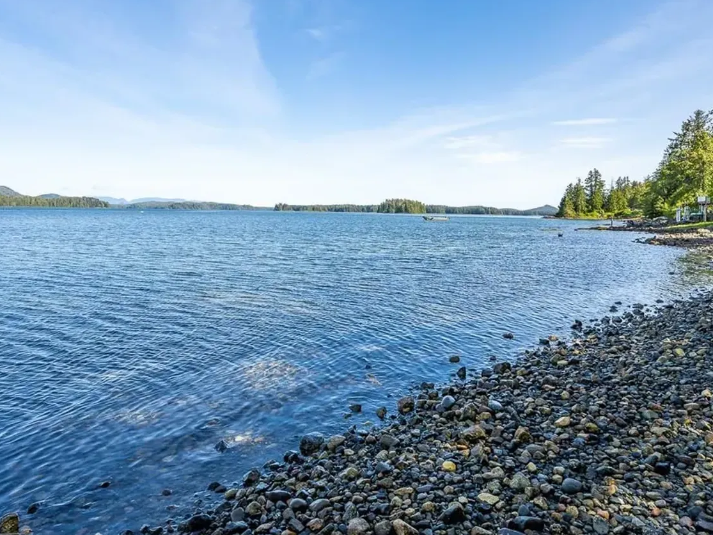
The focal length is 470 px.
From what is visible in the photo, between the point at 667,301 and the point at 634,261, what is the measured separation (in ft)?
60.0

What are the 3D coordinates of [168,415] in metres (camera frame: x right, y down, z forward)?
(-4.57, 3.51, 12.11)

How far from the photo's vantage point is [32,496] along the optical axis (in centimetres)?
906

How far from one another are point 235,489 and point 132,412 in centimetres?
484

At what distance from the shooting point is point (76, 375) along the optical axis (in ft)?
48.2

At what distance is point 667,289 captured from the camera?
2542cm

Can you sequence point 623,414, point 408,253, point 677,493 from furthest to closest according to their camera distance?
point 408,253
point 623,414
point 677,493

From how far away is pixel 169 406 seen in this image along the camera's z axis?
12580mm

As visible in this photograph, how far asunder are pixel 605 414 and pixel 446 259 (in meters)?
36.1

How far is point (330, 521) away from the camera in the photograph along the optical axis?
7.33 m

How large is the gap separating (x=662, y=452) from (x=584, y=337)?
9542 millimetres

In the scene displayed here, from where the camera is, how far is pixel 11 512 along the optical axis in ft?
28.1

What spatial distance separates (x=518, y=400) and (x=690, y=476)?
425 centimetres

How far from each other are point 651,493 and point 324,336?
1278 cm

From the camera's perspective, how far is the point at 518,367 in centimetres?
1404

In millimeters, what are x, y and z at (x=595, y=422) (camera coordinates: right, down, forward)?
(4637, 2933, 9488)

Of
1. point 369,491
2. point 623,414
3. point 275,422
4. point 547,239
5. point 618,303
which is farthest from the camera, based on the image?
point 547,239

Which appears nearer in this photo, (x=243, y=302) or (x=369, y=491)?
(x=369, y=491)

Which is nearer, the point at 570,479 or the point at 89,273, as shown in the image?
the point at 570,479

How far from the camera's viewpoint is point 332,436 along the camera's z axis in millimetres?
10816

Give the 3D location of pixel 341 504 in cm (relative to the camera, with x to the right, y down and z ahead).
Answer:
(-22, 359, 777)

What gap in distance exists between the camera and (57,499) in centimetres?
893

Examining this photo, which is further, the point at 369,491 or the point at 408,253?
the point at 408,253
